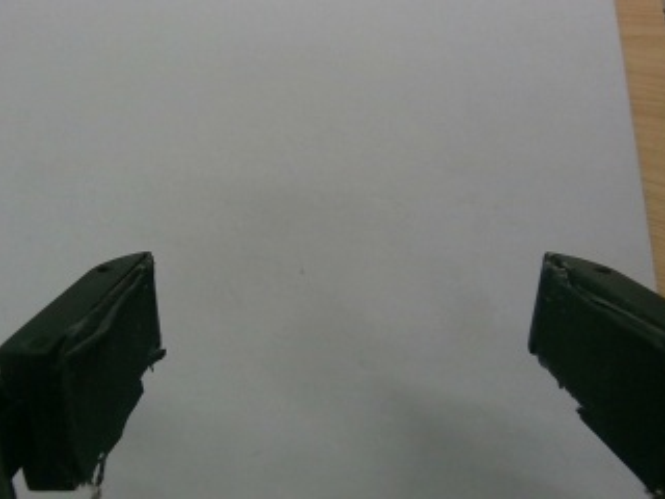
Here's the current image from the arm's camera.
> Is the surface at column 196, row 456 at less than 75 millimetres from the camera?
Nope.
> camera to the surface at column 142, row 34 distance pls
244 millimetres.
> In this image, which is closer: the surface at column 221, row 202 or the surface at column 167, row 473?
The surface at column 167, row 473.
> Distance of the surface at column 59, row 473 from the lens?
63 millimetres.
